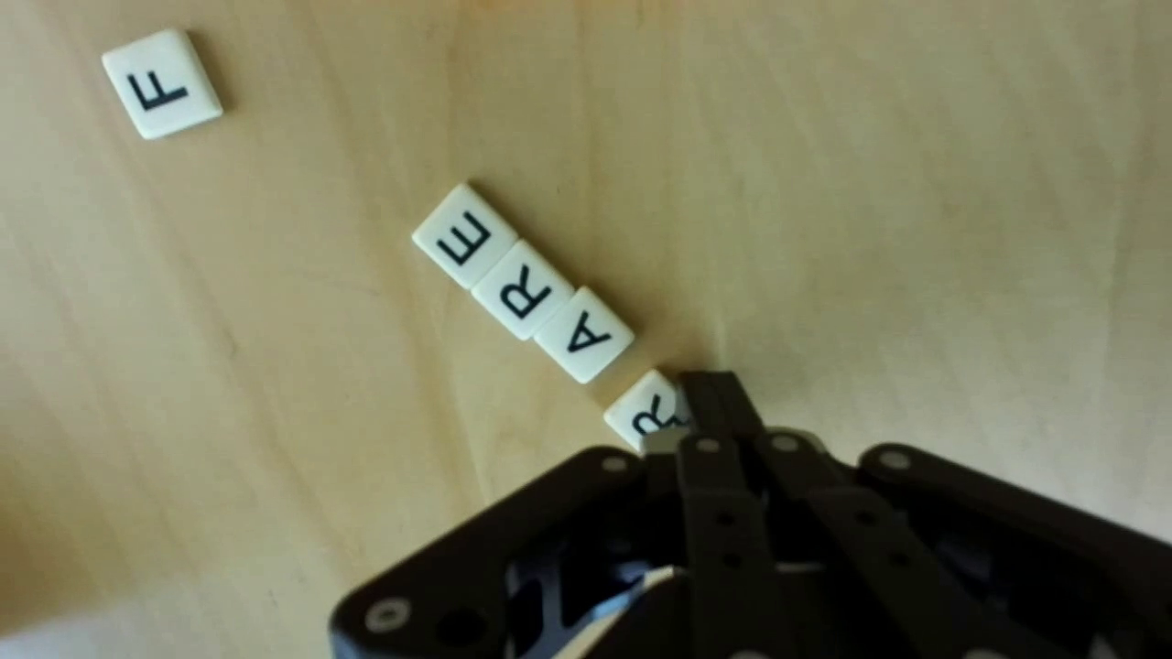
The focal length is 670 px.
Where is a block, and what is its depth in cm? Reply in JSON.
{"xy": [157, 74], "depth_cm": 14.5}
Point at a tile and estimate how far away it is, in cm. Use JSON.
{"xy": [583, 337], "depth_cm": 16.3}
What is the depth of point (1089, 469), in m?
0.18
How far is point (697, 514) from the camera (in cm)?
9.9
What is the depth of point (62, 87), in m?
0.15
